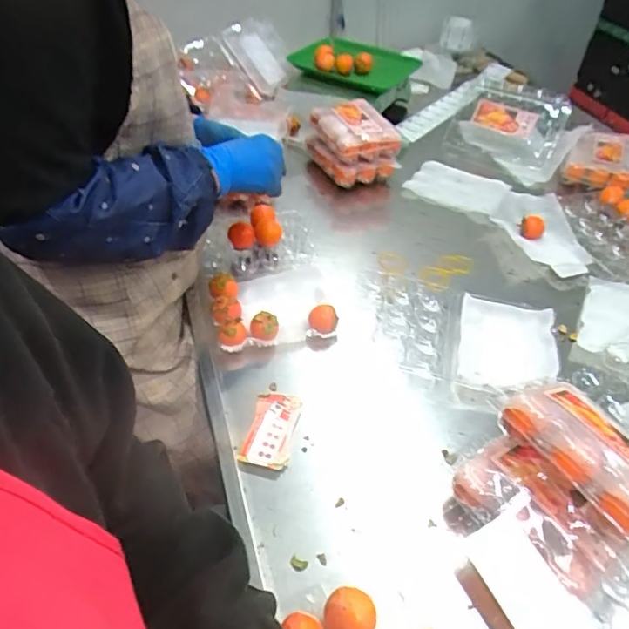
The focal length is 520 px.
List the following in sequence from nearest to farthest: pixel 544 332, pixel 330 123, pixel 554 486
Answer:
pixel 554 486, pixel 544 332, pixel 330 123

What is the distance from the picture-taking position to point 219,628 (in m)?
0.284

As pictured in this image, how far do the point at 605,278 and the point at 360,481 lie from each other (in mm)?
590

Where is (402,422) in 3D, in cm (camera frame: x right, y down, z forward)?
(11.7, 14.2, 68.3)

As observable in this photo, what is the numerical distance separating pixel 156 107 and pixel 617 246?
2.711 feet

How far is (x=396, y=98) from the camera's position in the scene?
4.049ft

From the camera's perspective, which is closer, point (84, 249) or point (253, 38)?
point (84, 249)

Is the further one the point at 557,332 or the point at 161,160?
the point at 557,332

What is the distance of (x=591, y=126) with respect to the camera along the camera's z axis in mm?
1159

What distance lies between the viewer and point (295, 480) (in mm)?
618

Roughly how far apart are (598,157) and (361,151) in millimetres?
561

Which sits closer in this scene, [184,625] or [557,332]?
[184,625]

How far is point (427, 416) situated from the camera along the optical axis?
688 mm

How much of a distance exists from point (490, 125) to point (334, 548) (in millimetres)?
991

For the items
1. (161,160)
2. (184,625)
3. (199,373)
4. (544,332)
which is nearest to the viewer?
(184,625)

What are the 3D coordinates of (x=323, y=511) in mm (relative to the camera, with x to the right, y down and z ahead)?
(10, 225, 588)

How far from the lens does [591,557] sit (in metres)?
0.502

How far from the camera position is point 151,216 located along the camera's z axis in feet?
1.882

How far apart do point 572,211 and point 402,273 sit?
0.416m

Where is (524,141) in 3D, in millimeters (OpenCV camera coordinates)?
(468, -385, 1151)

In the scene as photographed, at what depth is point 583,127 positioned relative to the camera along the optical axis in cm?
116.3

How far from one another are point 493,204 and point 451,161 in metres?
0.274

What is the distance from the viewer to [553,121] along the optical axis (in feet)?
3.935
